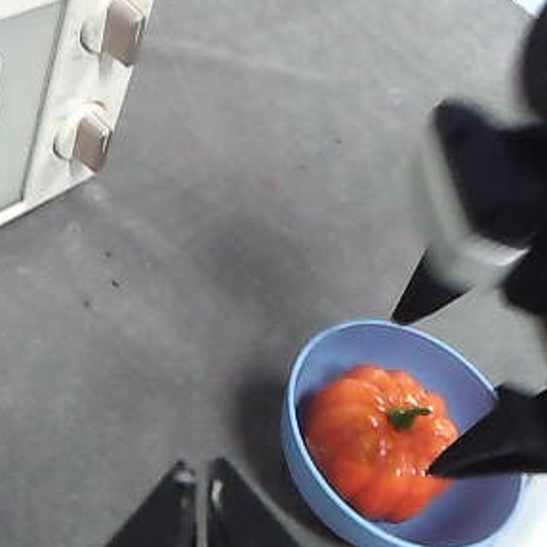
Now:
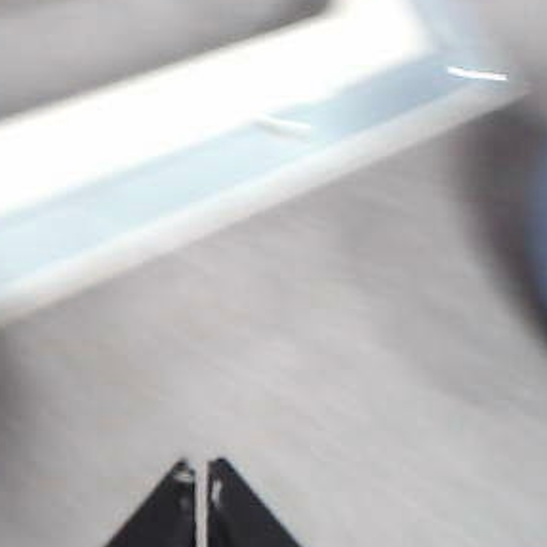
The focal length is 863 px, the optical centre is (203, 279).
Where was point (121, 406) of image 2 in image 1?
out of view
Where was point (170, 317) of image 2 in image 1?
out of view
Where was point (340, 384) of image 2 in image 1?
out of view
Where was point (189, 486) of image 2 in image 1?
on the gripper
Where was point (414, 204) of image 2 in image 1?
hidden
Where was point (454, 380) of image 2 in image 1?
out of view
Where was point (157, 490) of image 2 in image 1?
on the gripper
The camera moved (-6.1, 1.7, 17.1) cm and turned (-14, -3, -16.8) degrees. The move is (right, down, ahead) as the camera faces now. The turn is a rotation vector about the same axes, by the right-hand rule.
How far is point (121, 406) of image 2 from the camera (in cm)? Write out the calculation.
Same point in image 1: out of view, so can't triangulate
Estimated depth ≈ 24.0 cm
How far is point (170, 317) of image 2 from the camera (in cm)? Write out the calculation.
Same point in image 1: out of view, so can't triangulate
Estimated depth ≈ 25.5 cm
